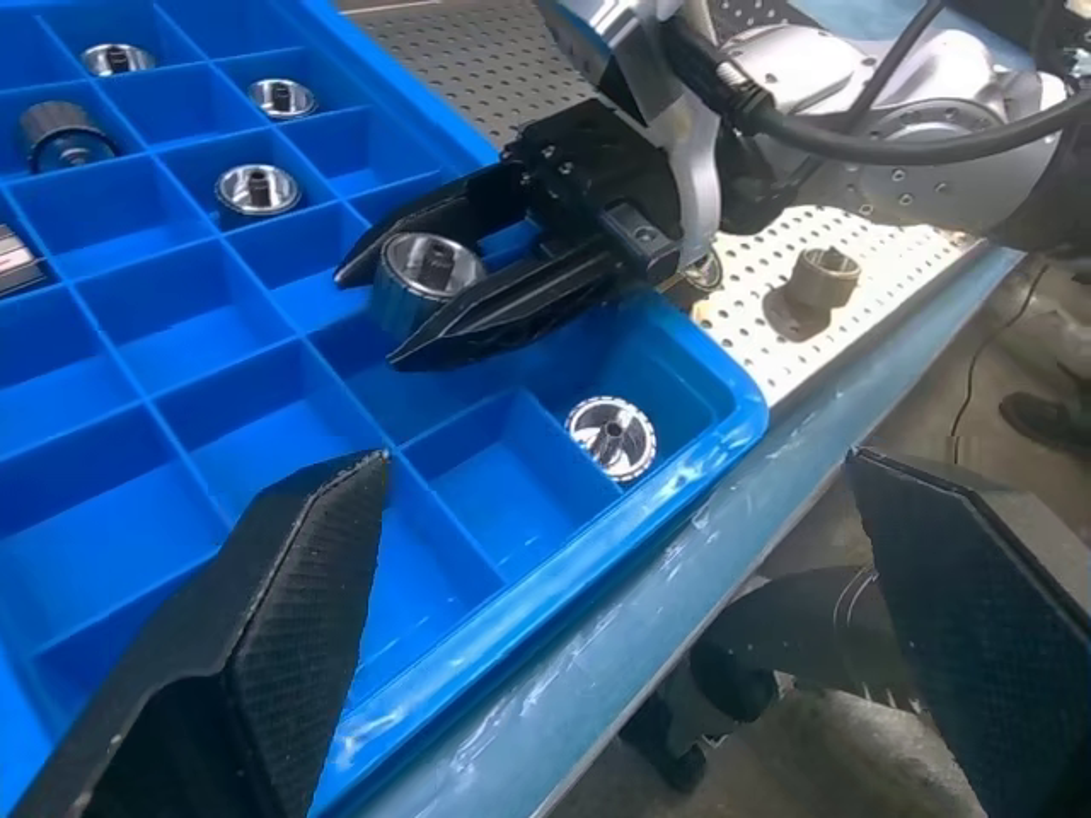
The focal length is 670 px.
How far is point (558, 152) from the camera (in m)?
0.21
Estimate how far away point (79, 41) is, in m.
0.30
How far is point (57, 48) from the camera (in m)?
0.29
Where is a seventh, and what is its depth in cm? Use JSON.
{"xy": [413, 266], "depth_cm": 20.6}
